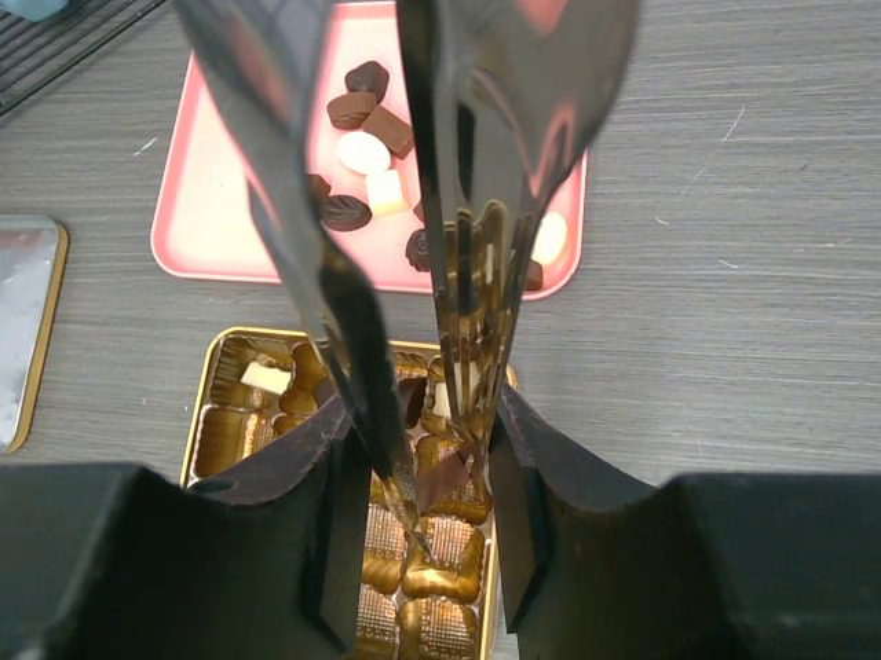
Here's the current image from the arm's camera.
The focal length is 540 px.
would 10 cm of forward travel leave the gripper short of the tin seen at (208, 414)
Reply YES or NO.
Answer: NO
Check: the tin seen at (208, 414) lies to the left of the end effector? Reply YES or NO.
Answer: YES
